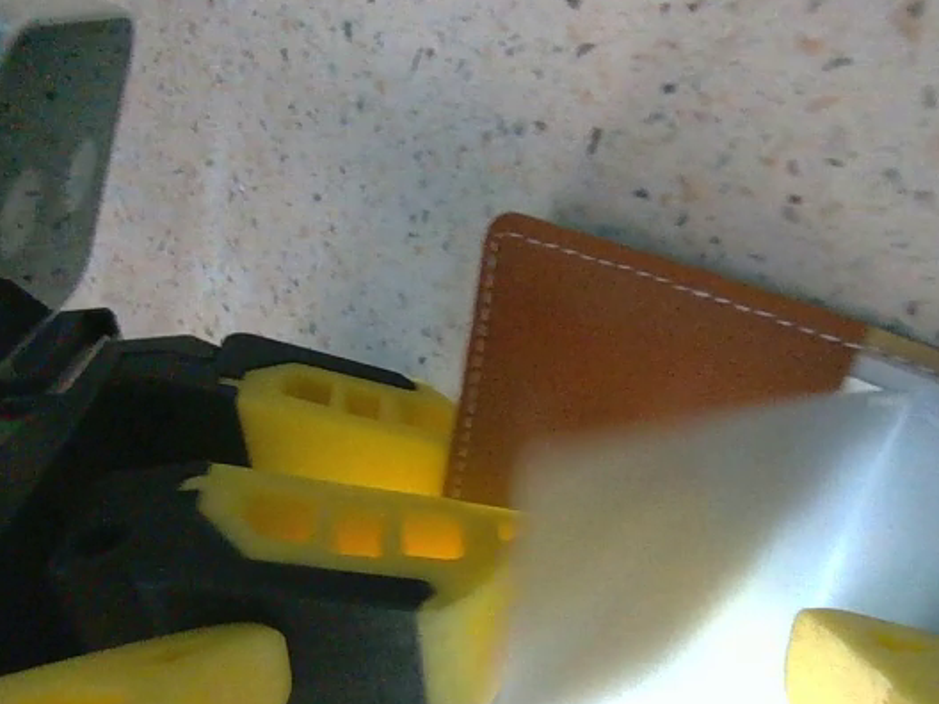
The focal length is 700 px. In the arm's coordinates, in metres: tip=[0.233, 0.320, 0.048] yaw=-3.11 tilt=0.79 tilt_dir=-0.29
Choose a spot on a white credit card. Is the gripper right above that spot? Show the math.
White credit card: pixel (687, 575)
Going straight down, the gripper lands at: (653, 560)
Offset right in the picture ≈ 0.006 m
Offset up in the picture ≈ 0.000 m
Picture right, in the arm's axes = (cos(yaw), sin(yaw)) = (cos(-3.11), sin(-3.11)) = (-1.000, -0.032)
Picture up, in the arm's axes = (-sin(yaw), cos(yaw)) = (0.032, -1.000)
Move = offset right × picture right + offset up × picture up = 0.006 × (-1.000, -0.032) + 0.000 × (0.032, -1.000) = (-0.006, 0.000) m
Target = tip + move = (0.233, 0.320) + (-0.006, 0.000) = (0.227, 0.320) m
Length of the move = √((-0.006)² + 0.000²) = 0.006 m
Lined up (within 0.02 m)? 0.006 < 0.02, so yes
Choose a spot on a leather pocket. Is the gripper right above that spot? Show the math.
Leather pocket: pixel (634, 344)
Going straight down, the gripper lands at: (653, 560)
Offset right in the picture ≈ -0.003 m
Offset up in the picture ≈ 0.037 m
Picture right, in the arm's axes = (cos(yaw), sin(yaw)) = (cos(-3.11), sin(-3.11)) = (-1.000, -0.032)
Picture up, in the arm's axes = (-sin(yaw), cos(yaw)) = (0.032, -1.000)
Move = offset right × picture right + offset up × picture up = -0.003 × (-1.000, -0.032) + 0.037 × (0.032, -1.000) = (0.004, -0.037) m
Target = tip + move = (0.233, 0.320) + (0.004, -0.037) = (0.237, 0.283) m
Length of the move = √(0.004² + (-0.037)²) = 0.037 m
Lined up (within 0.02 m)? 0.037 ≥ 0.02, so no
